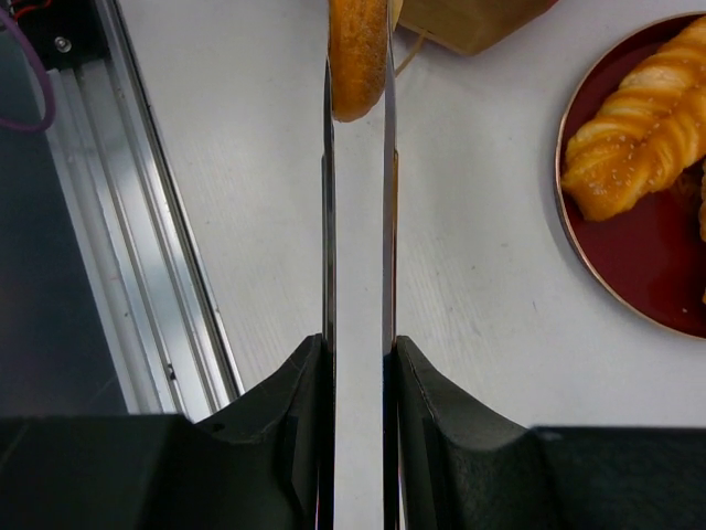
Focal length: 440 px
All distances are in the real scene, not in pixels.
- How far off is point (662,316) from point (510,319)? No need to be exact. Reply in plain English.
- My estimate is 14 cm.
- How far off is point (269,30) from point (444,350)? No need to be exact. Reply in plain English.
- My estimate is 34 cm.
- How far off is point (199,159) from point (616,57)? No need to be exact. Reply in plain English.
- My estimate is 40 cm.
- What distance separates point (444,350) from the camera? No need to be exact. Reply in plain English.
- About 39 cm from the camera.
- Estimate depth: point (616,57). No need to be exact. Reply in plain English.
- Depth: 40 cm.
